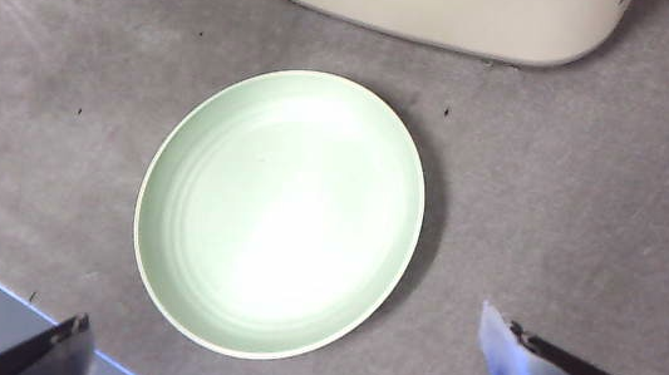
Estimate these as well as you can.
the plate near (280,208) lateral offset from the fingertips	0.7 centimeters left
